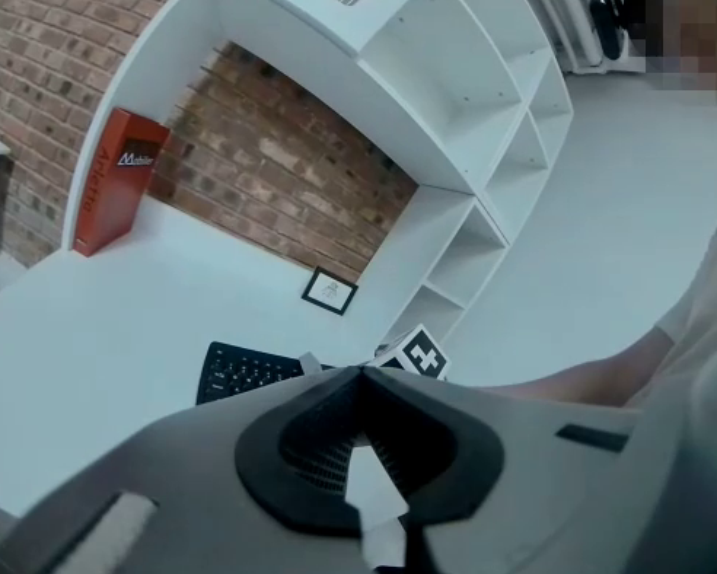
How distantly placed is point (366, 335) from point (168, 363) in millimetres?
488

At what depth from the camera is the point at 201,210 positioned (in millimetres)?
520

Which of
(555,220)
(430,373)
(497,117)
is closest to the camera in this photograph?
(430,373)

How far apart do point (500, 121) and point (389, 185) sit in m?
0.402

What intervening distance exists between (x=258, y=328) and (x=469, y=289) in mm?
653

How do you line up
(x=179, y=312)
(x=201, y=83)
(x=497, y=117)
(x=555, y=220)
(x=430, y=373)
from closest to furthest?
(x=430, y=373) < (x=179, y=312) < (x=201, y=83) < (x=497, y=117) < (x=555, y=220)

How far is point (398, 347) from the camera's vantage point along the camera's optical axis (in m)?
0.234

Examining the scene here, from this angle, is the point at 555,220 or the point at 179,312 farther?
the point at 555,220

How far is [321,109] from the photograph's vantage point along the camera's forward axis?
0.504 metres

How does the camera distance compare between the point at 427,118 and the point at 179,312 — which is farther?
the point at 427,118

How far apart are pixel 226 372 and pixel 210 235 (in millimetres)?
388

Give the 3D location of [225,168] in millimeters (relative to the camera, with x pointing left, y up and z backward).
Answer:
(365, 315, -491)

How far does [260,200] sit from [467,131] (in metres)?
0.656

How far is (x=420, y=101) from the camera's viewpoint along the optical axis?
1.717ft

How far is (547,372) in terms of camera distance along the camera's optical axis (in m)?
0.692

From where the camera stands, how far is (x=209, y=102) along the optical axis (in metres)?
0.386

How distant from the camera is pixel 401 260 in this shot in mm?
627

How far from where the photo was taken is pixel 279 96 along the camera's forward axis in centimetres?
44.5

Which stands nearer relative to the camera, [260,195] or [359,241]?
[260,195]

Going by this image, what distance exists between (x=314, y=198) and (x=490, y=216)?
519mm

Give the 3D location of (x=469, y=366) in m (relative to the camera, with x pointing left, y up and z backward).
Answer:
(-0.501, -0.369, -0.928)

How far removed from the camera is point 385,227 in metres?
0.787

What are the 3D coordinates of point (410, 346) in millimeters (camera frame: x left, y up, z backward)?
(-58, -67, -244)
